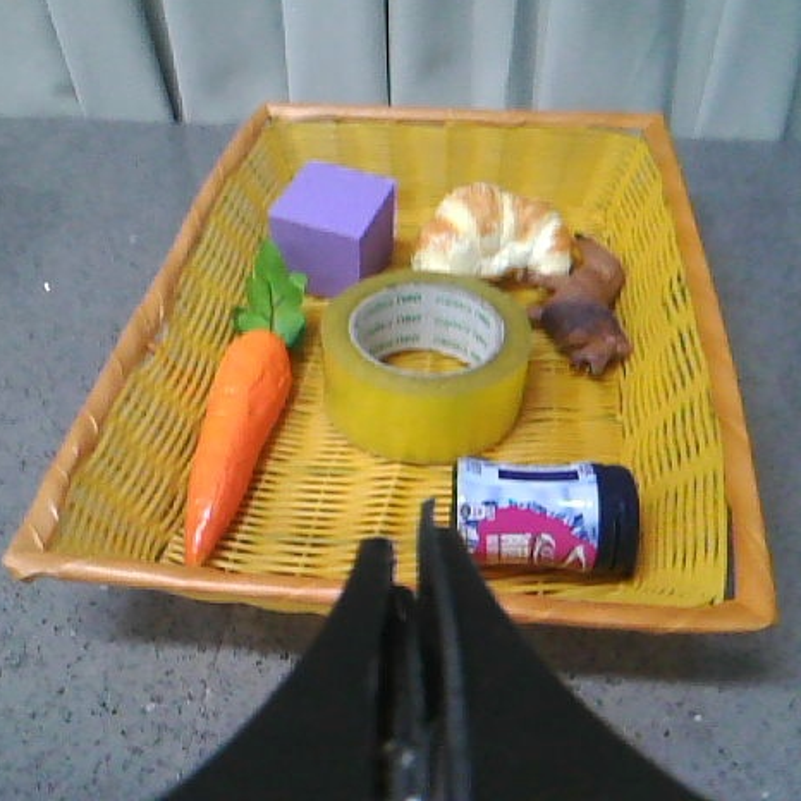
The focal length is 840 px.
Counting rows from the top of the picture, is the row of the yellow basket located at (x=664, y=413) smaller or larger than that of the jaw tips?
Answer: smaller
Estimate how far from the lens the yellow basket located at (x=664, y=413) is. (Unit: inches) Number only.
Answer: 16.6
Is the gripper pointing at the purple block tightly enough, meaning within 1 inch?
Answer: no
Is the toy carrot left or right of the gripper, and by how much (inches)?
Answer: left 3.1
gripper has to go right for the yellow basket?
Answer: yes
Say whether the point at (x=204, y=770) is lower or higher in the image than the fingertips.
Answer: lower
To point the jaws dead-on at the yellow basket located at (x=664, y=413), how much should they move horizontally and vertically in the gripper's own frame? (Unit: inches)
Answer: right 5.0, then down 3.8
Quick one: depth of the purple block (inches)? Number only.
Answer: 19.6
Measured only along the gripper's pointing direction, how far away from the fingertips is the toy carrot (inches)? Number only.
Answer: 12.0
